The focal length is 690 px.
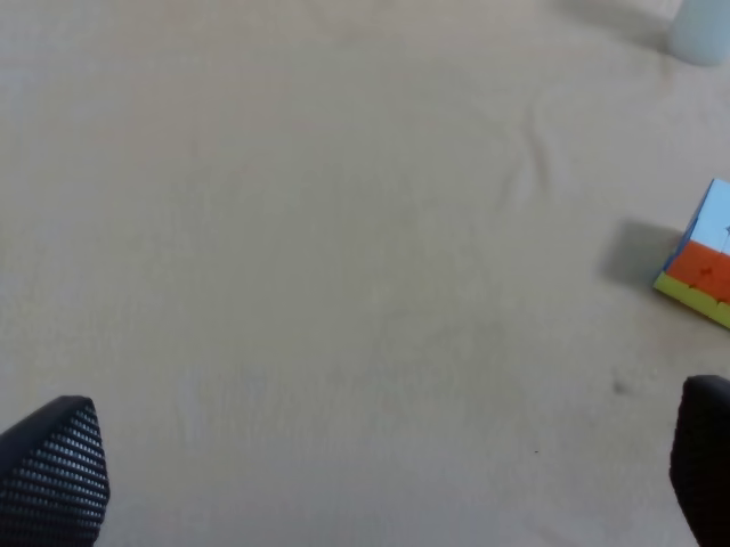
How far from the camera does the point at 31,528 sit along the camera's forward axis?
0.10 m

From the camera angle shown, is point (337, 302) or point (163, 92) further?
point (163, 92)

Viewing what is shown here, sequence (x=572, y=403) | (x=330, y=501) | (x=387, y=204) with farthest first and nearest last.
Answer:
(x=387, y=204)
(x=572, y=403)
(x=330, y=501)

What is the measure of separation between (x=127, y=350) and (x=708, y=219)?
0.34m

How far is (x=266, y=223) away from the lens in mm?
458

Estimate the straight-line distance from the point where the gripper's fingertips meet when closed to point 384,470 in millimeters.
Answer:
258

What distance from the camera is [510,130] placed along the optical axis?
512 mm

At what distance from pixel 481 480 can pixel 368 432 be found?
0.210ft

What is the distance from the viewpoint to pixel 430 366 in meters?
0.40

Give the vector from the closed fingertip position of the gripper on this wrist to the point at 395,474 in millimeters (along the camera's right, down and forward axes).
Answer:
(10, 77, 245)

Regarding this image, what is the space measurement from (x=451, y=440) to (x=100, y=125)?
0.33 metres

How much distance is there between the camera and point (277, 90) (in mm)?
531

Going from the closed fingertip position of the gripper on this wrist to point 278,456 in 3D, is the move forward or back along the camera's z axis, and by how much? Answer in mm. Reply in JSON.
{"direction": "forward", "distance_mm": 249}

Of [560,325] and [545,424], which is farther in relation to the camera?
[560,325]

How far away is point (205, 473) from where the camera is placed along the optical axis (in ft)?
1.19

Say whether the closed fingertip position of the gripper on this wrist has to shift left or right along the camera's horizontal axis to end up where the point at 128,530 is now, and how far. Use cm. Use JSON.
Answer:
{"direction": "left", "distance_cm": 12.2}

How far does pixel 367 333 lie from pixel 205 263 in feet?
0.37

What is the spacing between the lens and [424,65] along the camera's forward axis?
55.2 cm

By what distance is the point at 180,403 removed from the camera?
385 millimetres

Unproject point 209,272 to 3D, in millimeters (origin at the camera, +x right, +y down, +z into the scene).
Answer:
(-99, -1, 434)

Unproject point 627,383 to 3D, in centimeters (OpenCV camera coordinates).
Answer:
(14.7, 6.2, 39.9)

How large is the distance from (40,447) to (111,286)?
0.35 metres

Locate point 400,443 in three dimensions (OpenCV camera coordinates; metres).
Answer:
(0.017, 0.091, 0.375)

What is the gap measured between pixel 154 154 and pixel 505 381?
28.6cm

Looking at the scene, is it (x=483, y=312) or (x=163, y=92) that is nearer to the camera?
(x=483, y=312)

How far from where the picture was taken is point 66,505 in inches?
4.20

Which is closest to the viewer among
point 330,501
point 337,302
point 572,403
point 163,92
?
point 330,501
